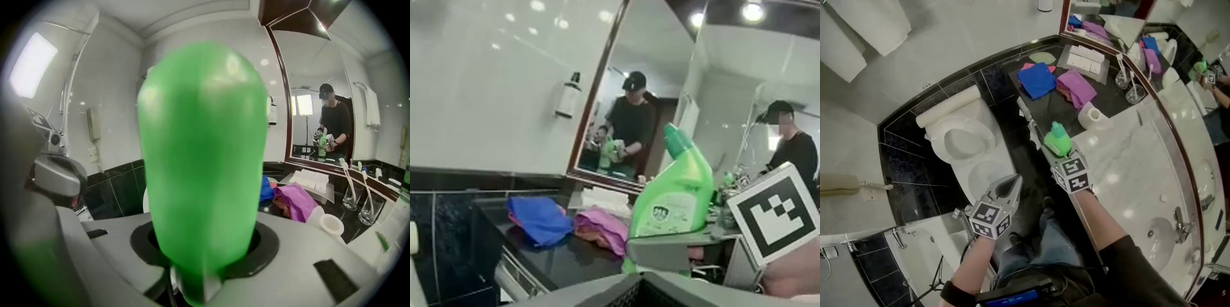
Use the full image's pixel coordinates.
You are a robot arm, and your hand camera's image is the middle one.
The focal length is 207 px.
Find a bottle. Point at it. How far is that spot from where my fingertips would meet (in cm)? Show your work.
Where the fingertips would meet: at (654, 261), depth: about 11.0 cm
Bottle: at (672, 200), depth: about 21.7 cm
Forward = object depth - fingertip depth = 21.7 - 11.0 = 10.7 cm
Right of the fingertips: about 2.7 cm
Down from the fingertips: about -1.7 cm
Straight-line distance = sqrt(forward^2 + right^2 + down^2) = sqrt(10.7^2 + 2.7^2 + (-1.7)^2) = 11.2 cm
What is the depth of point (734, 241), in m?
0.161
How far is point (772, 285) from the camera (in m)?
0.156
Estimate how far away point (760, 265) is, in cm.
14.0
